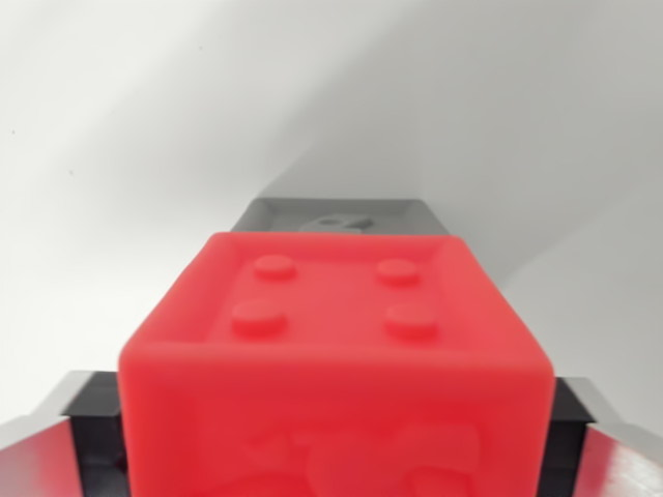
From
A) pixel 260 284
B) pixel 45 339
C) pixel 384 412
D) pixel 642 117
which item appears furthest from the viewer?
pixel 45 339

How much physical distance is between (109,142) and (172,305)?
101 millimetres

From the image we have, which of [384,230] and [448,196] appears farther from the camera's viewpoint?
[448,196]

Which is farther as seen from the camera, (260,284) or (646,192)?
(646,192)

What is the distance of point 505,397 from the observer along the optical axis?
6.8cm

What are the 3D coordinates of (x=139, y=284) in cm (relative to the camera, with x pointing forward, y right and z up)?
(17.3, -6.5, -1.1)

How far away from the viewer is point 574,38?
150 millimetres

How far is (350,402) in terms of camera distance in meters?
0.068

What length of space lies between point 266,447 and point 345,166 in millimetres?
105

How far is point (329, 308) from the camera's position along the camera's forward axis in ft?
0.267

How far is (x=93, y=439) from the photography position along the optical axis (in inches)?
3.38

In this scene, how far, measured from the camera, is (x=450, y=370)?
0.068 meters

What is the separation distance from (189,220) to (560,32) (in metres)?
0.123

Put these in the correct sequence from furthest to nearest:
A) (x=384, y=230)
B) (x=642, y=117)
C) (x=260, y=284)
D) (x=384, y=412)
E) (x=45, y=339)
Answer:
(x=45, y=339) → (x=642, y=117) → (x=384, y=230) → (x=260, y=284) → (x=384, y=412)

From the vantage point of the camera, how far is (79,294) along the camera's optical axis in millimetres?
174

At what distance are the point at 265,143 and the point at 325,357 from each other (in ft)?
0.343

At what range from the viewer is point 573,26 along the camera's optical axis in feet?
0.490

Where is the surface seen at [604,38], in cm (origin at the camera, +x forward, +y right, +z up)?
(15.0, 7.6, 6.0)

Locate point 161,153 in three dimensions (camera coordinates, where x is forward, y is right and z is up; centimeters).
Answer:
(16.0, -5.4, 2.9)

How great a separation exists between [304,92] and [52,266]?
9.9 cm

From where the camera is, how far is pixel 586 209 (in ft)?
0.541

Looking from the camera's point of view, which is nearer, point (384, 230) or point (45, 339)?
point (384, 230)
